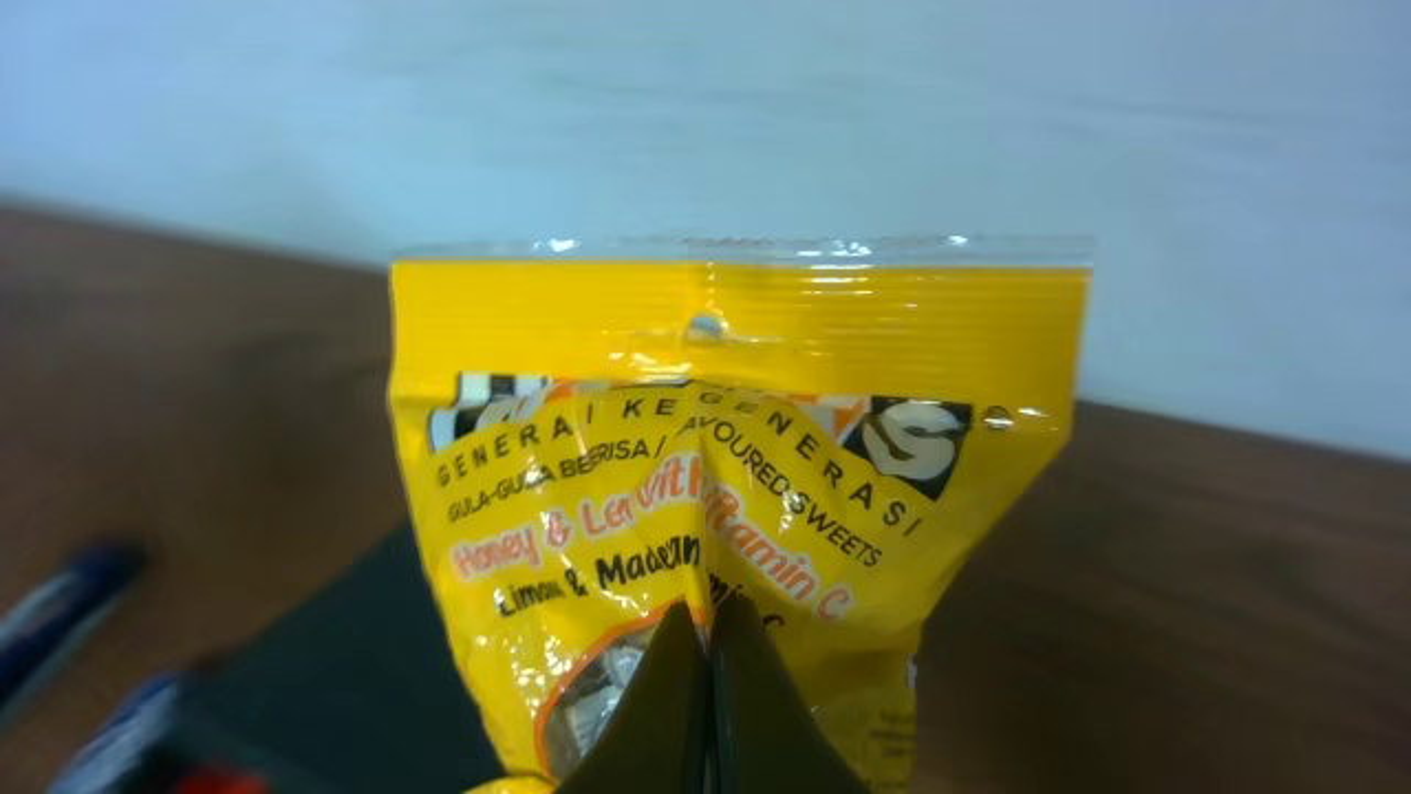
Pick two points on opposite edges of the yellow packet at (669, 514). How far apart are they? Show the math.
Actual size ≈ 8.8 cm
Endpoints: (415, 514), (999, 514)
Apparent size = 999 - 415 = 584 px
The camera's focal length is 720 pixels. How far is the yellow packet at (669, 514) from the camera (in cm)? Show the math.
Distance from the camera = focal length · actual size / apparent size = 720 · 8.8 / 584 = 10.8 cm
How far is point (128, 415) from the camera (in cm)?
46.5
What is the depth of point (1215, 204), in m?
0.34
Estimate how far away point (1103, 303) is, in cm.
39.2
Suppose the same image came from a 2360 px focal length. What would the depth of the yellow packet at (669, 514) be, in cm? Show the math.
Distance from the camera = focal length · actual size / apparent size = 2360 · 8.8 / 584 = 35.6 cm
